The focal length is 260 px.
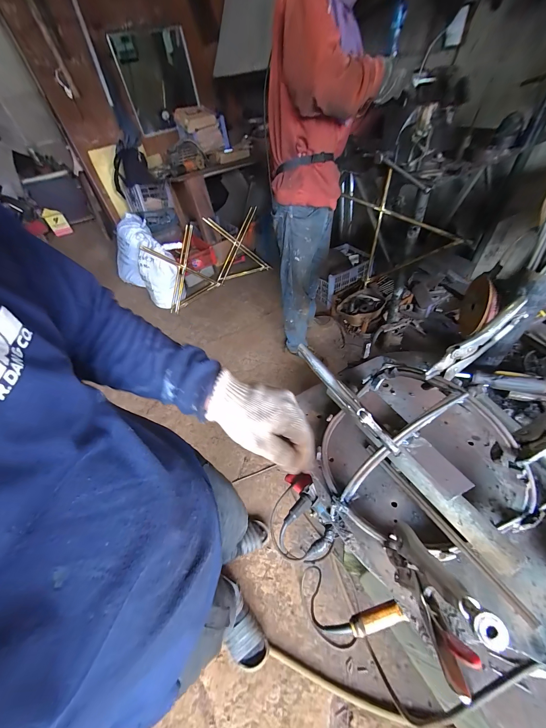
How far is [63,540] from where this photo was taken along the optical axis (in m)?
0.18

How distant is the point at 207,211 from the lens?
6.739 ft

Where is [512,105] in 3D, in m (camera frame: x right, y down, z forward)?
(1.160, -1.252, 1.278)

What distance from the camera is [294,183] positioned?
92.4 centimetres

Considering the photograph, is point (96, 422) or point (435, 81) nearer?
point (96, 422)

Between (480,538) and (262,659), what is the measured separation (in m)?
0.93

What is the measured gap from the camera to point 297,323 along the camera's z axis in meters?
1.37

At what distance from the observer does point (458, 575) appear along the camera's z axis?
30.1 centimetres

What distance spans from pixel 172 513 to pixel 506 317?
462 millimetres

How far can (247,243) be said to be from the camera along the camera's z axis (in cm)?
231.8

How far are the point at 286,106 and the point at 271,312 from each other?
1183mm

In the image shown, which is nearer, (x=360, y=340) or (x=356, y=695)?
(x=356, y=695)

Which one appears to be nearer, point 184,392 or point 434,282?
point 184,392

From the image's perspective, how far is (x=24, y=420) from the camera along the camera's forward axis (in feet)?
0.53

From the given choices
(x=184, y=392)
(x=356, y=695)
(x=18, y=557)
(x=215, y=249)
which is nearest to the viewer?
(x=18, y=557)

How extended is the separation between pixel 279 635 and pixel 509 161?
2565 mm

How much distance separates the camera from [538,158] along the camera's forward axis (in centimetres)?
145.6

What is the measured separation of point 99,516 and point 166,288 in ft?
6.92

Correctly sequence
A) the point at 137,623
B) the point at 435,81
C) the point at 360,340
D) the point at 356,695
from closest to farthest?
the point at 137,623
the point at 356,695
the point at 435,81
the point at 360,340

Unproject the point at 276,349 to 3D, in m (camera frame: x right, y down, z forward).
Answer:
(0.022, -0.096, 1.721)

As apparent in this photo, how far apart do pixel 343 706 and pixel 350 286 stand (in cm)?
191.0

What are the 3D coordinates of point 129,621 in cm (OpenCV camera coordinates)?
(-10.7, 19.1, 19.6)

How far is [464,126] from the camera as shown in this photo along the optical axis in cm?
144.2
